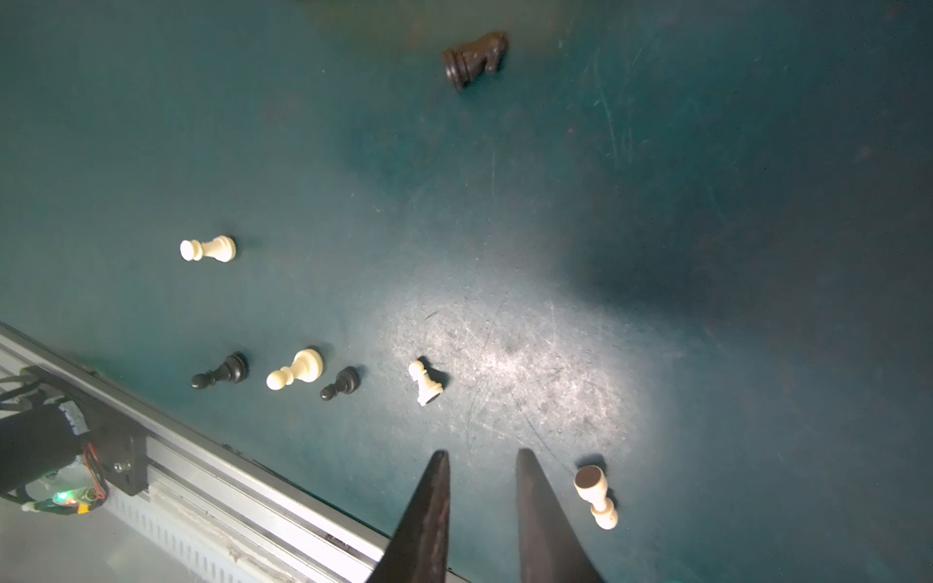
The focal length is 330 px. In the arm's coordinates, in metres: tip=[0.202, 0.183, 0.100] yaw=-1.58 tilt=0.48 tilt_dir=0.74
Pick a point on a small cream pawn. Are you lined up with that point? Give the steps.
Small cream pawn: at (591, 482)
Spot straight below the gripper: (529, 365)
Error right in the image ~ 0.034 m
Error up in the image ~ -0.052 m
Image right, in the arm's axes = (cos(yaw), sin(yaw)) = (cos(-1.58), sin(-1.58)) = (-0.009, -1.000)
Image up, in the arm's axes = (-sin(yaw), cos(yaw)) = (1.000, -0.009)
Move = error right * image right + error up * image up = 0.034 * (-0.009, -1.000) + (-0.052) * (1.000, -0.009) = (-0.052, -0.034) m
Target = tip + move = (0.202, 0.183) + (-0.052, -0.034) = (0.150, 0.149) m
Length of the move = sqrt((-0.052)**2 + (-0.034)**2) = 0.062 m
Lined up (within 0.02 m)? 0.062 >= 0.02, so no
